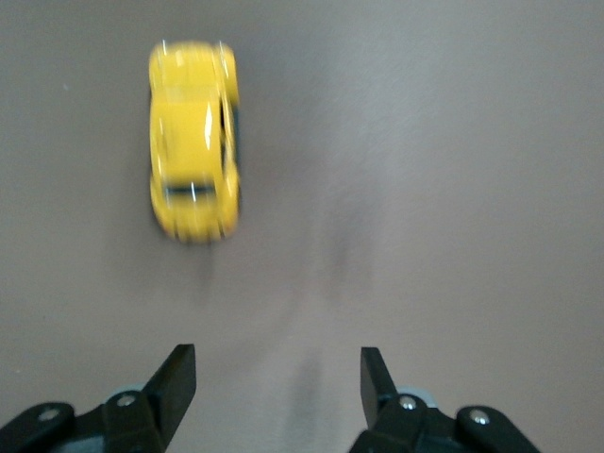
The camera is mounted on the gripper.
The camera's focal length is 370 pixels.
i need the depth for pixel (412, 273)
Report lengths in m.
Roughly 0.220 meters from the viewpoint.
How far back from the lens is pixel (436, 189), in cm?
Estimated at 22.7 centimeters.
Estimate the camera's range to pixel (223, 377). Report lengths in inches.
I'd say 8.1 inches.
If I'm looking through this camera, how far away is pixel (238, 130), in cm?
Pixel (238, 130) sits about 22.0 centimeters away.
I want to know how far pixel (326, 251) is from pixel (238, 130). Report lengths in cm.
Best guess: 9.0 centimeters.
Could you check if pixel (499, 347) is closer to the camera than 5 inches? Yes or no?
No
